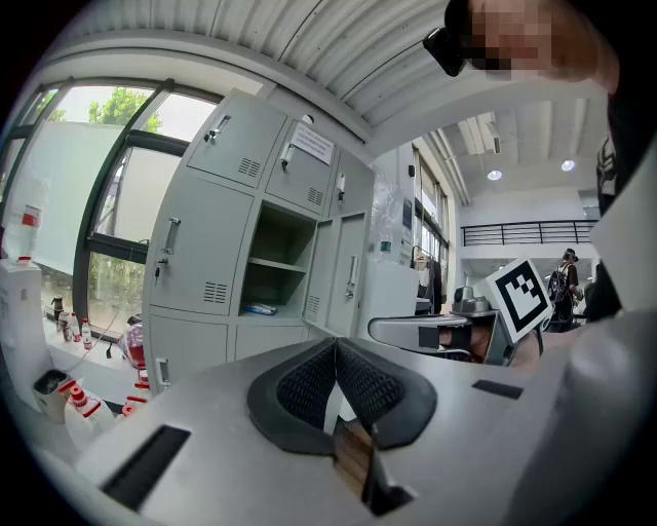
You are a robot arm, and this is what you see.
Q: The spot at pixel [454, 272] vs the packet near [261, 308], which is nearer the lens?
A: the packet near [261, 308]
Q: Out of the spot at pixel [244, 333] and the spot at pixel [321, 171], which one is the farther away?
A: the spot at pixel [321, 171]
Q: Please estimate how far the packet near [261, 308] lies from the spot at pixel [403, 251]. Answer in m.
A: 1.858m
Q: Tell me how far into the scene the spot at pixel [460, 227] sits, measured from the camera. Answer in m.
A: 5.012m
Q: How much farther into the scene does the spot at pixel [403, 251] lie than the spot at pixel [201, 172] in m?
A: 1.547m
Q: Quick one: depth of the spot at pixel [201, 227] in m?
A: 0.390m
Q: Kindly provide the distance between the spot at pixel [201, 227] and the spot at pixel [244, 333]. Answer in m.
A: 0.375m
